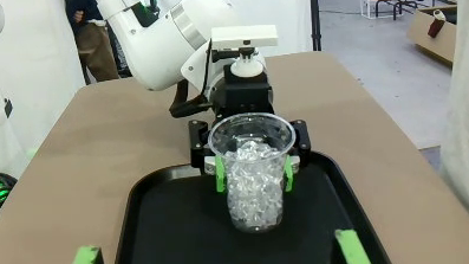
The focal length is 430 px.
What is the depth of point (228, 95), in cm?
48.4
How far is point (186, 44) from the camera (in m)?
0.605
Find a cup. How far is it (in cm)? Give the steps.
Position in the image: (251, 142)
Endpoints: (251, 113), (251, 231)
Apparent size = 231 - 113 = 118 px
Real size ≈ 12.2 cm
Distance = focal length * real size / apparent size = 430 * 12.2 / 118 = 44.5 cm
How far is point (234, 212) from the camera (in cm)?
42.6
